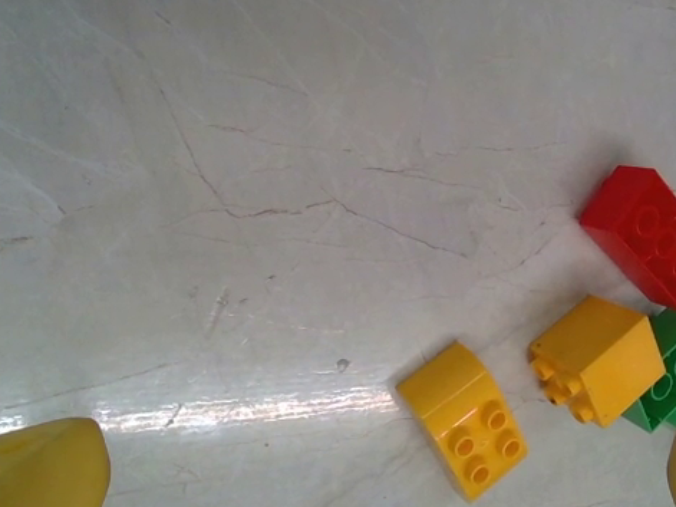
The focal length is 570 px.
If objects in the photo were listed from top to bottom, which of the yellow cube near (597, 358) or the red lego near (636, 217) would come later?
the yellow cube
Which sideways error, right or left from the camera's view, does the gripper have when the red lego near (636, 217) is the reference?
left
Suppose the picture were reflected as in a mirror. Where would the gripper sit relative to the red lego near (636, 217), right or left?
right
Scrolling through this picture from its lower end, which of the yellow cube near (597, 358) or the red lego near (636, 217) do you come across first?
the yellow cube
